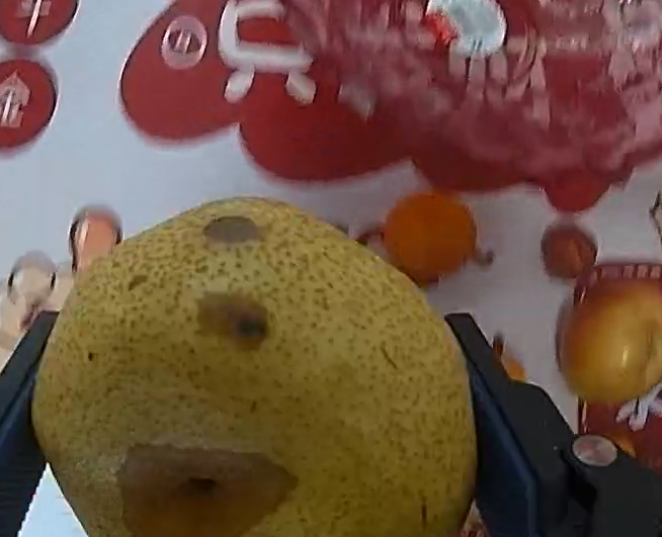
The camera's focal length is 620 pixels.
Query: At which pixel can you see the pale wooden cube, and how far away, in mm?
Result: Not visible.
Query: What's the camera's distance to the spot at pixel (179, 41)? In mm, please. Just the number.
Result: 331
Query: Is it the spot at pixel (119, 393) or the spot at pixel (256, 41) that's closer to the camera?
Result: spot at pixel (119, 393)
